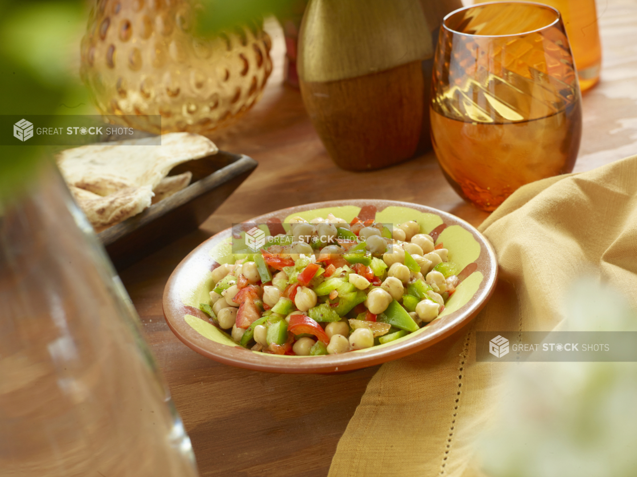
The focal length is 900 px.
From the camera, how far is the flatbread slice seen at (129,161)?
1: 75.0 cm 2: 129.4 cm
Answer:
1: 75.0 cm
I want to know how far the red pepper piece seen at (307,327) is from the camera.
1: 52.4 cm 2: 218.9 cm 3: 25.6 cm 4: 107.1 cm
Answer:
1: 52.4 cm
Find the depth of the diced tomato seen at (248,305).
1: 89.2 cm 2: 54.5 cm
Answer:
2: 54.5 cm
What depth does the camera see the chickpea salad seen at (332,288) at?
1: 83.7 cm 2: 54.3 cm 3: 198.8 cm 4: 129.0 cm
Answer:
2: 54.3 cm
